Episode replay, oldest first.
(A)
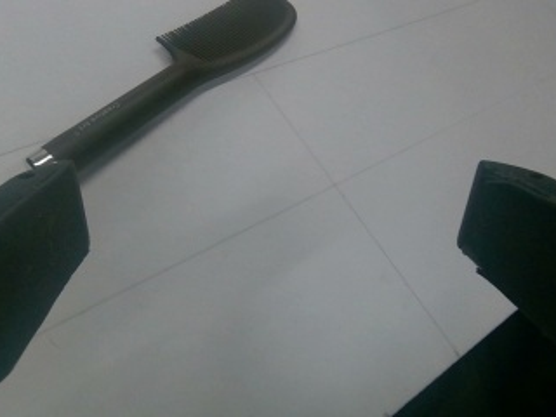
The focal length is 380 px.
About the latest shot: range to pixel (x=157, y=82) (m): 0.207
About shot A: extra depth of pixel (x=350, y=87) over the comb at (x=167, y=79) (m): 0.050
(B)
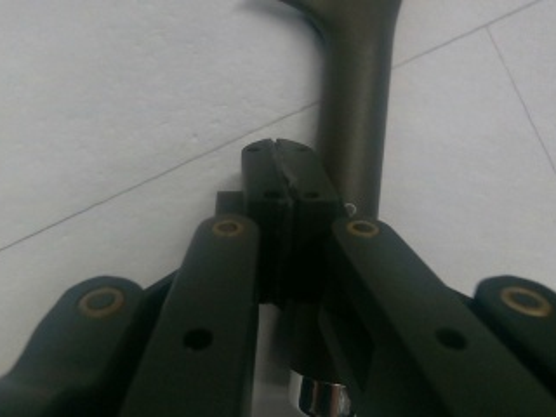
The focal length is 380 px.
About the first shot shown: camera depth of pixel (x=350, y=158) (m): 0.233
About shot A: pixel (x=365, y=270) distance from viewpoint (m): 0.203
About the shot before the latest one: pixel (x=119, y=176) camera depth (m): 0.192
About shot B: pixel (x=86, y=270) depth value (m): 0.101
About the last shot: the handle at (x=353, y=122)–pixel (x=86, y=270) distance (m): 0.085
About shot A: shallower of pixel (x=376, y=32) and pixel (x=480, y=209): pixel (x=480, y=209)
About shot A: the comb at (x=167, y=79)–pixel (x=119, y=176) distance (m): 0.063
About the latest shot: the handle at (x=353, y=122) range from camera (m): 0.106
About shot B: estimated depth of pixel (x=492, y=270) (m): 0.127
